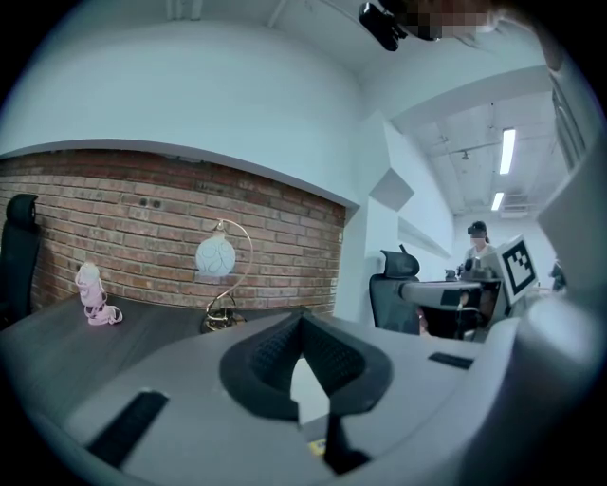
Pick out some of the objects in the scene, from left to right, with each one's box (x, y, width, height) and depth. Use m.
1. white globe table lamp: [195, 219, 58, 111]; 0.389 m
2. black office chair: [369, 245, 50, 90]; 0.664 m

